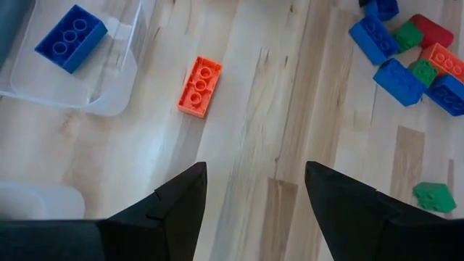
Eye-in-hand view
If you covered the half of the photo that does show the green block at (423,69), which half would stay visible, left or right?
left
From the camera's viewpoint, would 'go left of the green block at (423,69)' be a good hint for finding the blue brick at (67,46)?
yes
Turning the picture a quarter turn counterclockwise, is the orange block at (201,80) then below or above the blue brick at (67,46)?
above
